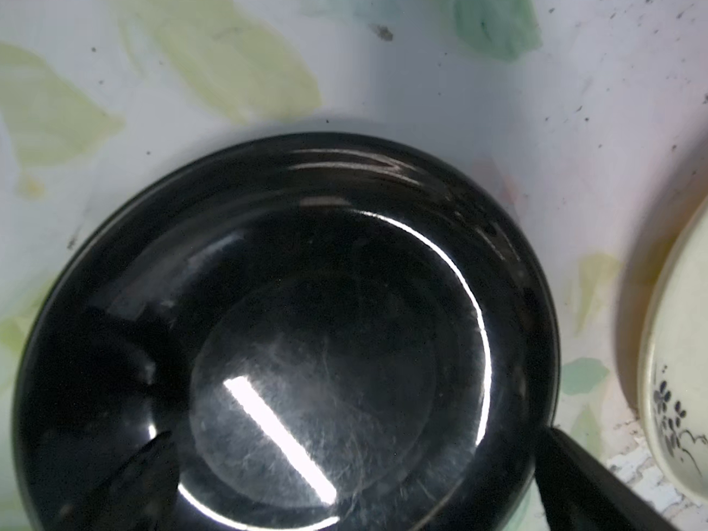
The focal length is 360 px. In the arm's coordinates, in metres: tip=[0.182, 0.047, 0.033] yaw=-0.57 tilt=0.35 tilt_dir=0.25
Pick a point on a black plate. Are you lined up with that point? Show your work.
Black plate: at (328, 330)
Going straight down, the gripper lands at: (333, 386)
Gap right in the picture ≈ -0.002 m
Gap up in the picture ≈ 0.018 m
Picture right, in the arm's axes = (cos(yaw), sin(yaw)) = (cos(-0.57), sin(-0.57)) = (0.842, -0.540)
Picture up, in the arm's axes = (-sin(yaw), cos(yaw)) = (0.540, 0.842)
Move = gap right · picture right + gap up · picture up = -0.002 · (0.842, -0.540) + 0.018 · (0.540, 0.842) = (0.008, 0.016) m
Target = tip + move = (0.182, 0.047) + (0.008, 0.016) = (0.190, 0.063) m
Length of the move = √(0.008² + 0.016²) = 0.018 m
Lined up (within 0.02 m)? 0.018 < 0.02, so yes
